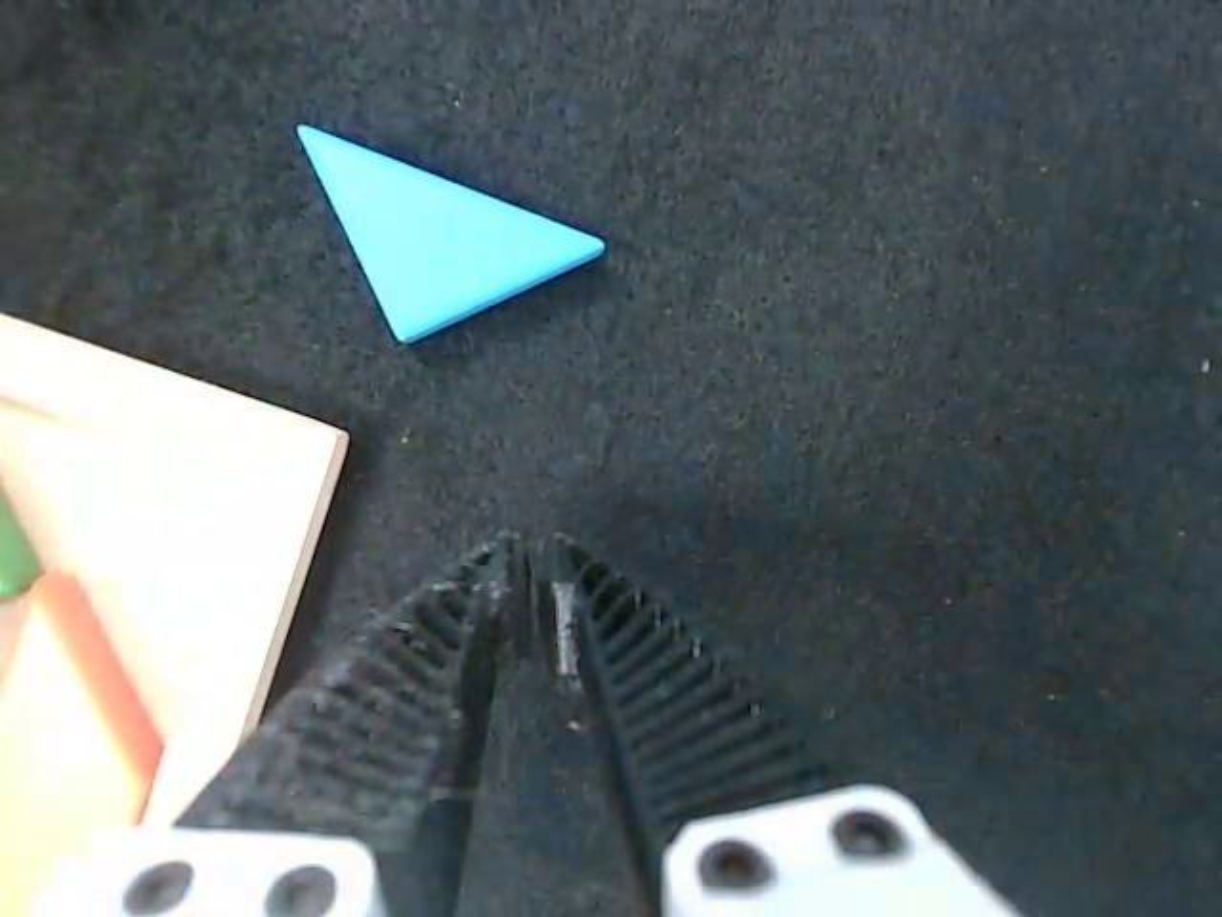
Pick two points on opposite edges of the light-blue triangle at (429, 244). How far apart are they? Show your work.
Real size ≈ 2.4 cm
Endpoints: (394, 336), (454, 182)
Apparent size = √((454 − 394)² + (336 − 182)²) = 165 px
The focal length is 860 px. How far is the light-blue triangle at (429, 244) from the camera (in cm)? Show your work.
Distance from the camera = focal length × real size ÷ apparent size = 860 × 2.4 ÷ 165 = 12.5 cm
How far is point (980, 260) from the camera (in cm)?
14.3
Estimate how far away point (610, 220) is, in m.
0.138
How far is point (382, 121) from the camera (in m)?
0.135
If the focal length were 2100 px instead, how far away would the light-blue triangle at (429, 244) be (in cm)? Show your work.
Distance from the camera = focal length × real size ÷ apparent size = 2100 × 2.4 ÷ 165 = 30.5 cm
